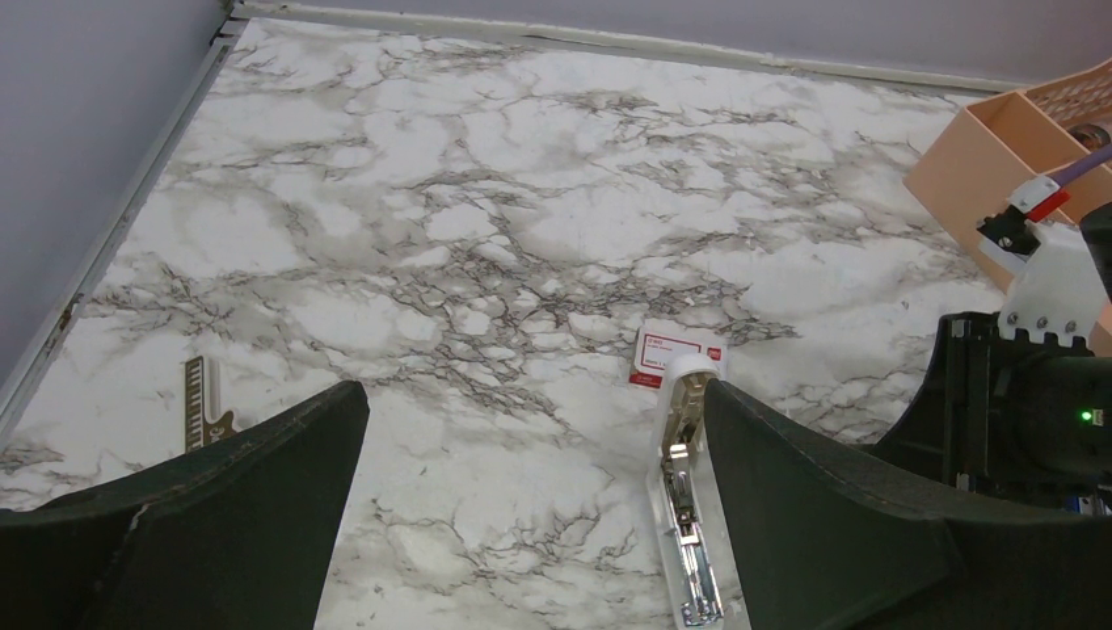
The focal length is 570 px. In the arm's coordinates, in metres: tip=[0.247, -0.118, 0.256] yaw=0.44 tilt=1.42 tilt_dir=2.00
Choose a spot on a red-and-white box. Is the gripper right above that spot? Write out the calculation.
Red-and-white box: at (673, 340)
Going straight down, the gripper lands at: (516, 551)
Gap right in the picture ≈ 0.111 m
Gap up in the picture ≈ 0.148 m
Picture right, in the arm's axes = (cos(yaw), sin(yaw)) = (cos(0.44), sin(0.44)) = (0.905, 0.426)
Picture up, in the arm's axes = (-sin(yaw), cos(yaw)) = (-0.426, 0.905)
Move = gap right * picture right + gap up * picture up = 0.111 * (0.905, 0.426) + 0.148 * (-0.426, 0.905) = (0.037, 0.181) m
Target = tip + move = (0.247, -0.118) + (0.037, 0.181) = (0.284, 0.063) m
Distance to move = sqrt(0.037^2 + 0.181^2) = 0.185 m
Lined up (within 0.02 m)? 0.185 >= 0.02, so no
